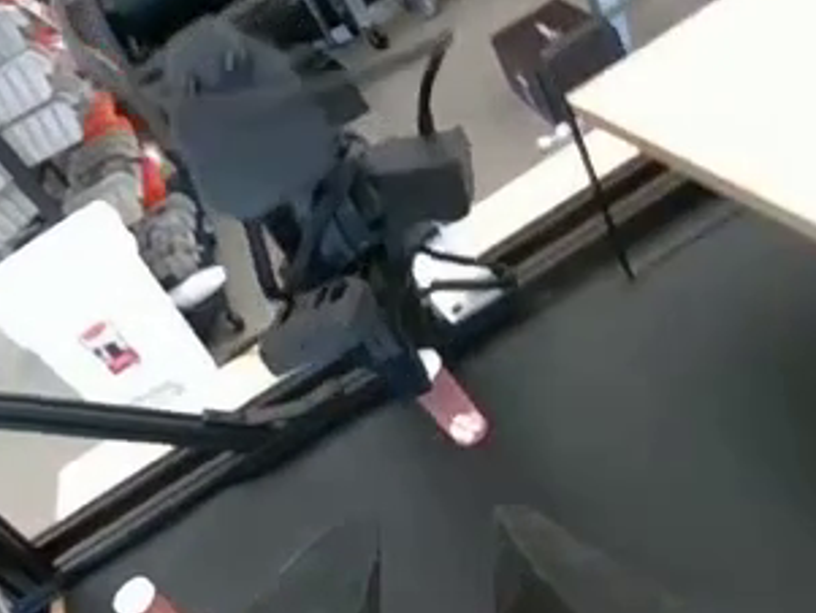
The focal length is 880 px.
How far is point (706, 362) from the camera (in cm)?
53.7
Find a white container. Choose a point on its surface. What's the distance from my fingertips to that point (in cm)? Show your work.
Where the fingertips would meet: at (433, 538), depth ≈ 10.9 cm
White container: at (69, 294), depth ≈ 234.4 cm
Forward = object depth - fingertip depth = 234.4 - 10.9 = 223.5 cm
Right of the fingertips ≈ -76.0 cm
Down from the fingertips ≈ -27.5 cm
Distance = √(forward² + right² + down²) = √(223.5² + (-76.0)² + (-27.5)²) = 237.7 cm
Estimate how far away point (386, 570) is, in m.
0.543
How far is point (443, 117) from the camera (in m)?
3.298
